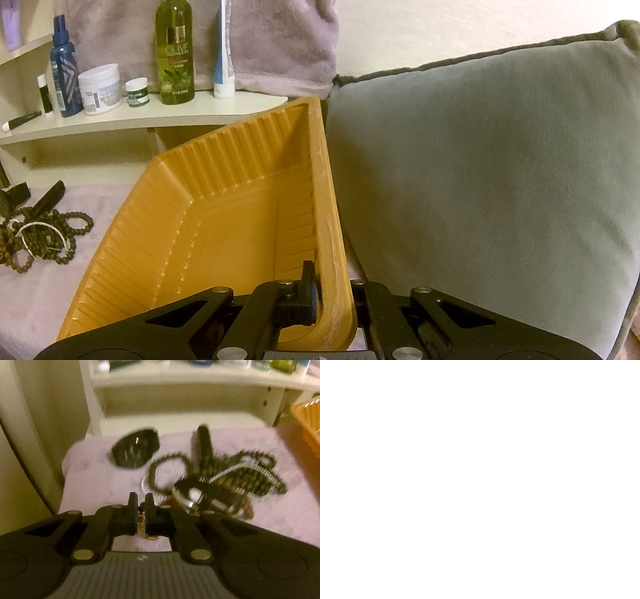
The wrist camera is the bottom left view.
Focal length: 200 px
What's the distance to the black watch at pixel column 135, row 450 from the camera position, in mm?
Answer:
250 mm.
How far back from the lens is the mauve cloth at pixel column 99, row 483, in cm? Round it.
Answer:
24 cm.
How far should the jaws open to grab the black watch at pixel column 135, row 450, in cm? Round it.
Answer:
5 cm.
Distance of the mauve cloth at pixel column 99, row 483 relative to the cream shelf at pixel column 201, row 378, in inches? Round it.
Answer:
8 in.
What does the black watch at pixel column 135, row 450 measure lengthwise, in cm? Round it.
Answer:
7 cm.
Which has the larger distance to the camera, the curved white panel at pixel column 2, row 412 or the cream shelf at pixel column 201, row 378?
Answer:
The curved white panel.
